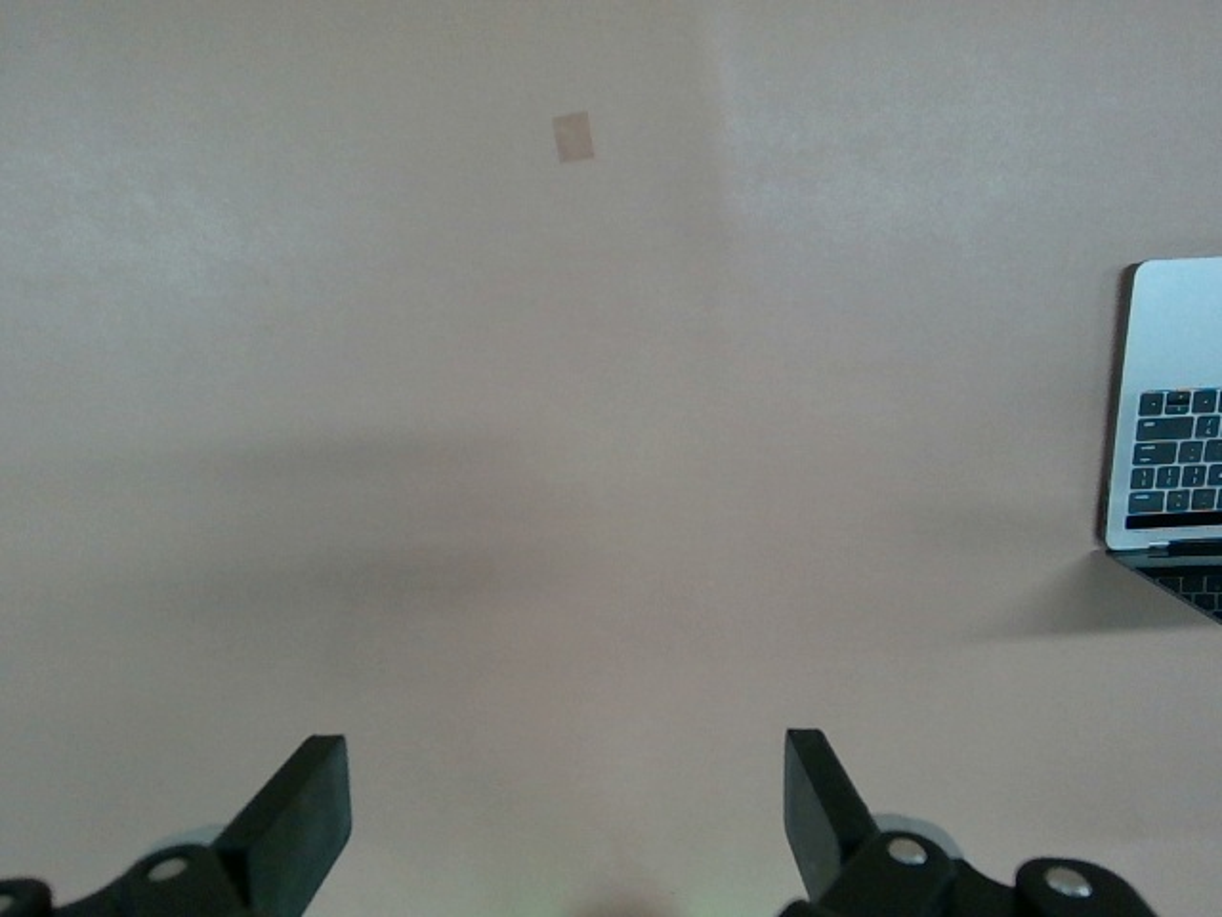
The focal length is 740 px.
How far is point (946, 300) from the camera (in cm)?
51.2
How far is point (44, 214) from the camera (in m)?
0.50
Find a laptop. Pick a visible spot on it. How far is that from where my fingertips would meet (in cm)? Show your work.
Where the fingertips would meet: at (570, 746), depth ≈ 16.4 cm
Laptop: at (1165, 467), depth ≈ 53.5 cm
Ahead = object depth - fingertip depth = 53.5 - 16.4 = 37.1 cm
Right of the fingertips ≈ 41.1 cm
Down from the fingertips ≈ -6.2 cm
Distance = √(ahead² + right² + down²) = √(37.1² + 41.1² + (-6.2)²) = 55.7 cm
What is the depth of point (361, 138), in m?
0.49
